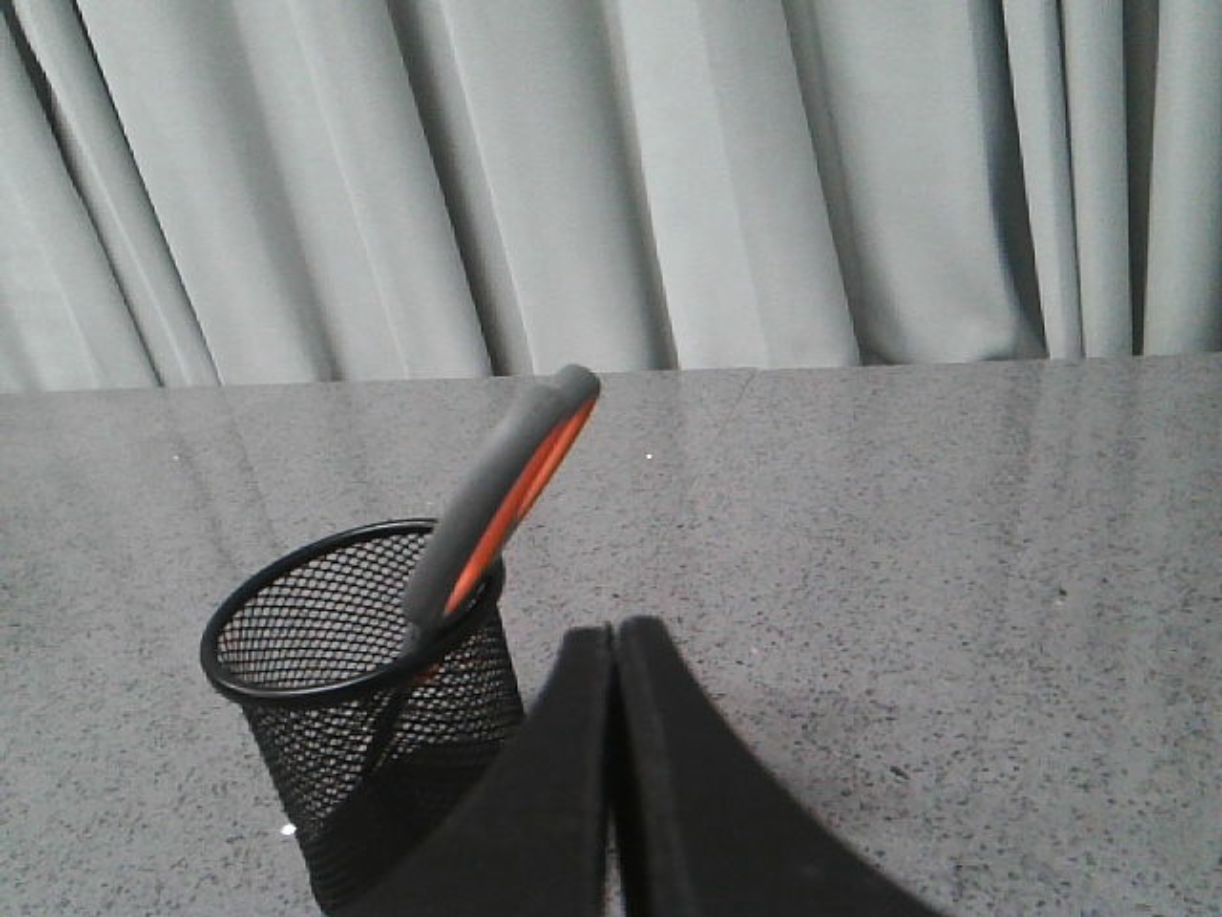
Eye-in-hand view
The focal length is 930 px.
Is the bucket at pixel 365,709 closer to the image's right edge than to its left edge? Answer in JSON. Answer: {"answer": "no"}
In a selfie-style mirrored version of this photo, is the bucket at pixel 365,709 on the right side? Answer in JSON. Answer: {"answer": "yes"}
